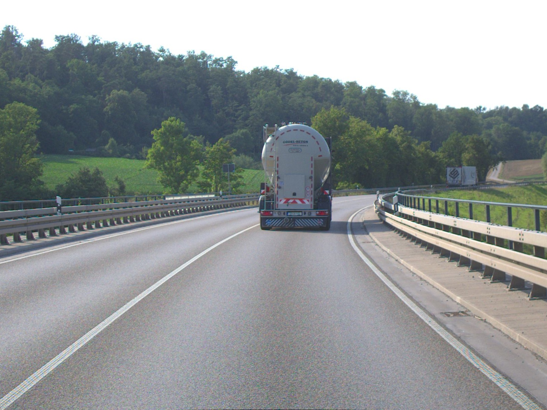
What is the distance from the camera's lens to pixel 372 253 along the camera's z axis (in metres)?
23.3

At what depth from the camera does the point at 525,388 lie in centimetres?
813

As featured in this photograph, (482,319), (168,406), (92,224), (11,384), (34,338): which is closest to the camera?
(168,406)

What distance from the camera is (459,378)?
856 centimetres

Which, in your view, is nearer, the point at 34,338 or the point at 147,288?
the point at 34,338

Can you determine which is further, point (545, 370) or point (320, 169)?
point (320, 169)

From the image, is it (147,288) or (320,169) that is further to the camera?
(320,169)

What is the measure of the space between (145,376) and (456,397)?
2276 mm

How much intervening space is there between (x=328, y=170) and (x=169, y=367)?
109 feet

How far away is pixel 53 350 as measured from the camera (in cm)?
984

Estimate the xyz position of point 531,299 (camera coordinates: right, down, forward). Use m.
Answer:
(2.87, 1.04, 13.03)

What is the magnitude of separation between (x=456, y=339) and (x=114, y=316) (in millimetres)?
3703

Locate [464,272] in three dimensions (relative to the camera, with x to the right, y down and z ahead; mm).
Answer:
(2800, 989, 17203)

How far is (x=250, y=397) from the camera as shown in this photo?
7.73 m

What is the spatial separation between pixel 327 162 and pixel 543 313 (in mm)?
30014

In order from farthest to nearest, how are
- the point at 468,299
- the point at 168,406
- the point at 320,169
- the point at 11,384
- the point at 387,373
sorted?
the point at 320,169 > the point at 468,299 > the point at 387,373 > the point at 11,384 > the point at 168,406

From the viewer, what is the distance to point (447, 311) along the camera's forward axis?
13025 millimetres

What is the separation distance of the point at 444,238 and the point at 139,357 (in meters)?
15.9

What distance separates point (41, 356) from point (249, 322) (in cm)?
290

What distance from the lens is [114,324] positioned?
37.9 feet

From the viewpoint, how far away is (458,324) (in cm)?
1193

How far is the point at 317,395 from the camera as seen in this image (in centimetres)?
781

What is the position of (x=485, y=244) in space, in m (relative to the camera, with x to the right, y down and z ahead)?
(3.12, 0.58, 17.25)
